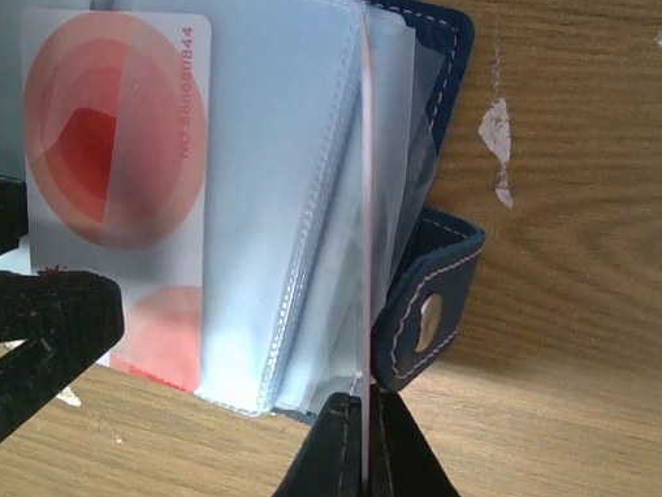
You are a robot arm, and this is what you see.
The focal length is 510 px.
Is the surface at (537, 138) nearer the camera than the surface at (358, 444), or is it the reverse?
Options: the surface at (358, 444) | the surface at (537, 138)
the surface at (358, 444)
Is the surface at (234, 234) nearer the camera than the surface at (117, 446), or is it the reverse?
Options: the surface at (117, 446) | the surface at (234, 234)
the surface at (234, 234)
Quick one: depth of the surface at (269, 353)?
Options: 0.060 m | 0.119 m
0.119 m
From this vantage point, how far off is the surface at (431, 443)?
Options: 0.350 m | 0.250 m | 0.178 m | 0.127 m
0.127 m
